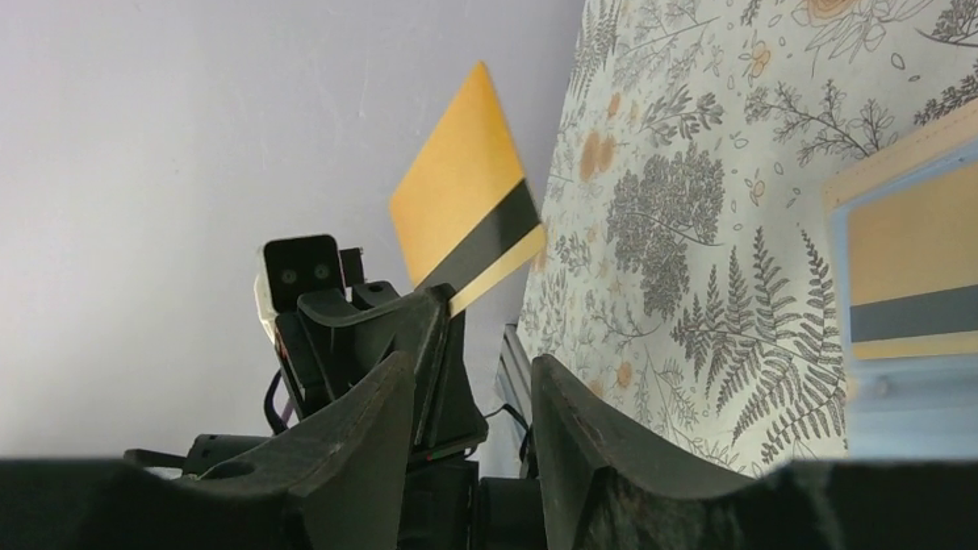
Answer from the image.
The yellow credit card near (471,232) — how far ahead of the fingertips along the approach axis (cm)?
Answer: 4 centimeters
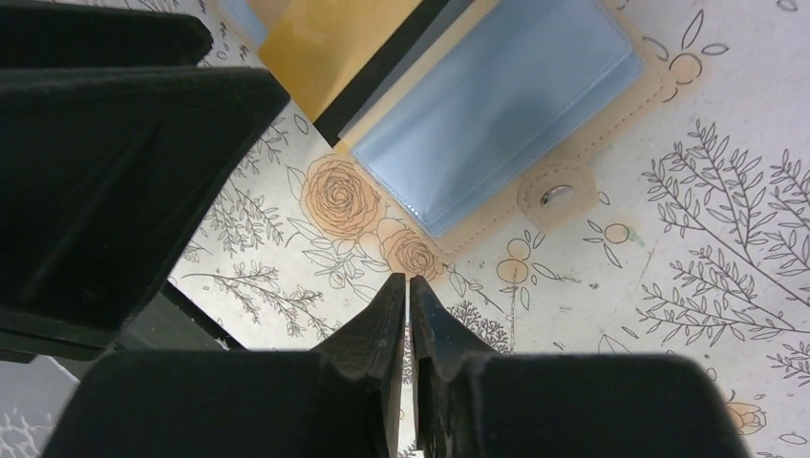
The card holder near (543,61) — how far ahead of the fingertips along the approach axis (cm)?
Answer: 5 centimeters
